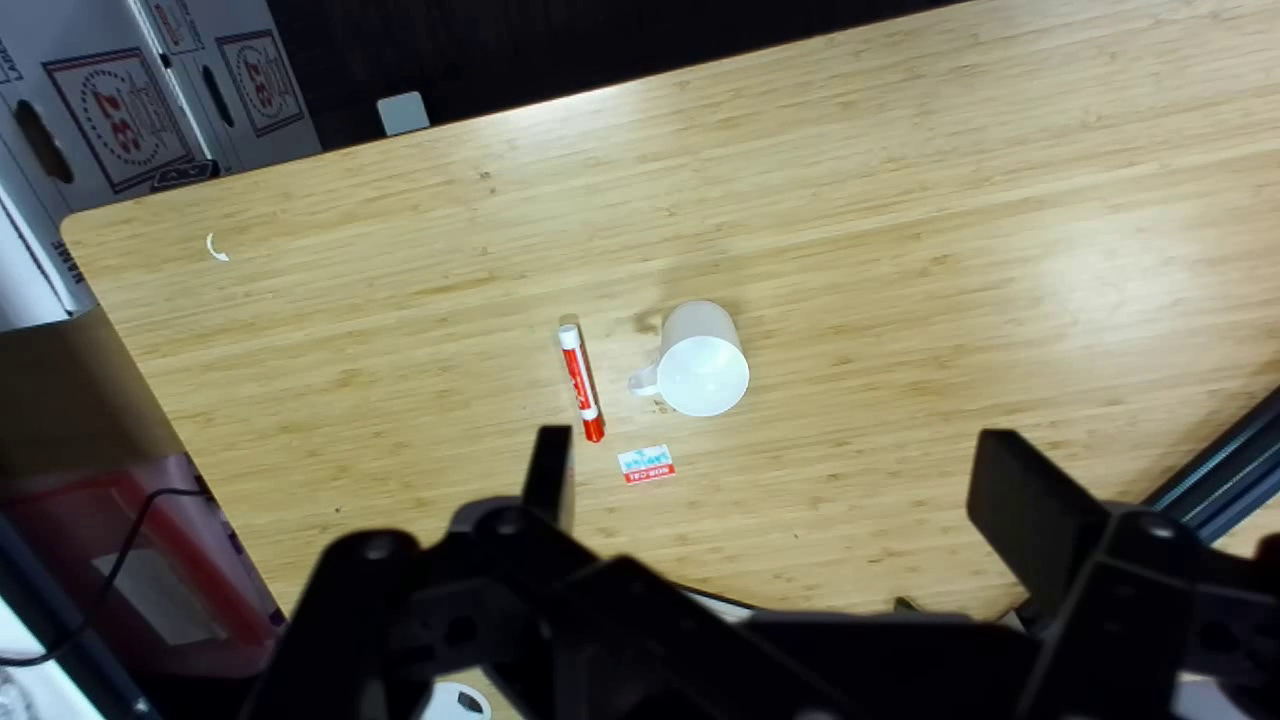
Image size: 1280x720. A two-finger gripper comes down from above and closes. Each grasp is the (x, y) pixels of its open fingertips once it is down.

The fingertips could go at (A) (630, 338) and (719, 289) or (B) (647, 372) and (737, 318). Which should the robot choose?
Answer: B

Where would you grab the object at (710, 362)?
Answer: [[646, 363], [756, 357]]

